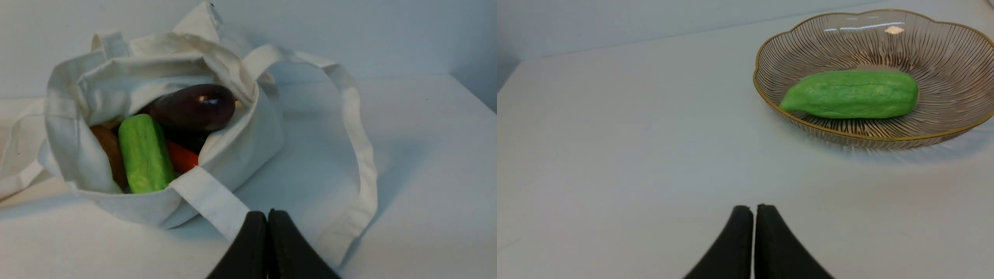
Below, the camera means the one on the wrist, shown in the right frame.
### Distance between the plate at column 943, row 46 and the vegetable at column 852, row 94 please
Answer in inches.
6 inches

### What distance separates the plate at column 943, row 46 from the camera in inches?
15 inches

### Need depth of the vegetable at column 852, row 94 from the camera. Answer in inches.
12 inches

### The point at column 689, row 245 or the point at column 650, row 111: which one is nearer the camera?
the point at column 689, row 245

